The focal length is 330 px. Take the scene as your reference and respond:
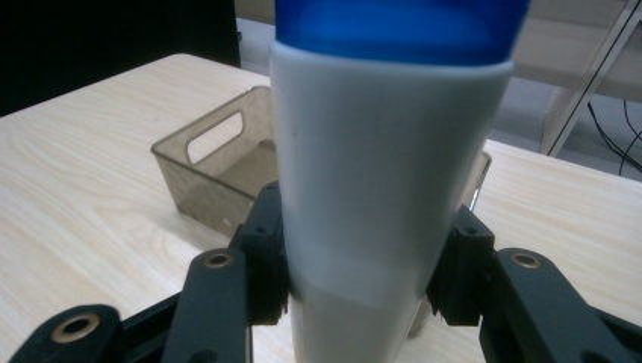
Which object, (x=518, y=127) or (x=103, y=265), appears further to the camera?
(x=518, y=127)

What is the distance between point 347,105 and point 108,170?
422mm

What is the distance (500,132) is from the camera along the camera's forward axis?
1.647m

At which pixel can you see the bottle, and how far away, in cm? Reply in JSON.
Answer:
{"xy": [382, 182], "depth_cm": 5.4}

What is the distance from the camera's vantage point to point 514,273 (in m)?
0.064

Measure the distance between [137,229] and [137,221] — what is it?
0.033 feet

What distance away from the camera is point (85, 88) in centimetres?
54.3

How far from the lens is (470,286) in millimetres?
75

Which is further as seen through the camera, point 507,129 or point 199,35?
point 507,129

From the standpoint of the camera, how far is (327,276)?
7.0 centimetres

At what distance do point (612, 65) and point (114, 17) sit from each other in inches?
68.28

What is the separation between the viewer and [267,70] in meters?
2.130

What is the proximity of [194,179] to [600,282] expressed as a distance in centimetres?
35.8

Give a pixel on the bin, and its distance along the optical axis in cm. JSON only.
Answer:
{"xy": [215, 161], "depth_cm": 36.5}

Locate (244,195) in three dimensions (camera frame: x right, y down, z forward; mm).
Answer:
(-56, 11, 245)

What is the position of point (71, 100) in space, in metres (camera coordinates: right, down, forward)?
(-0.389, -0.126, 0.510)

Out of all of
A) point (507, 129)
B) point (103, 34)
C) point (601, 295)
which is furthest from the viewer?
point (507, 129)

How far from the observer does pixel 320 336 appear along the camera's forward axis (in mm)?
82

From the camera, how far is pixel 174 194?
0.314m
